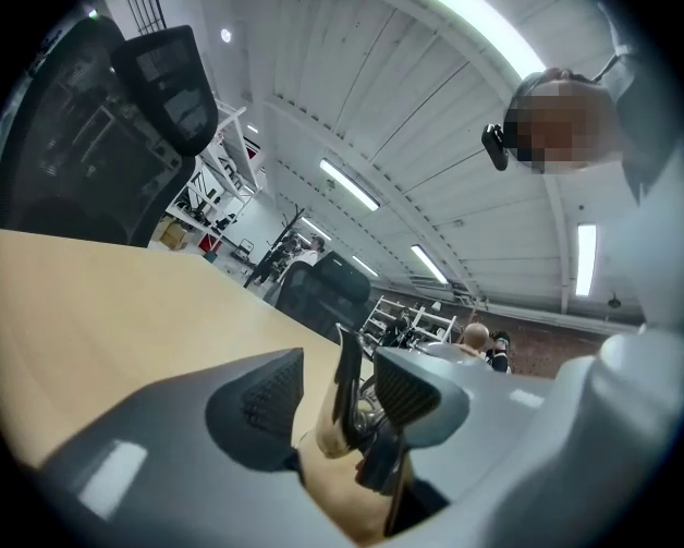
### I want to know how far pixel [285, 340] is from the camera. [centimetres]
about 36.0 centimetres

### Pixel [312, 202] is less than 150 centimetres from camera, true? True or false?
false

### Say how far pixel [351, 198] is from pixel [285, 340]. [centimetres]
about 257.1 centimetres

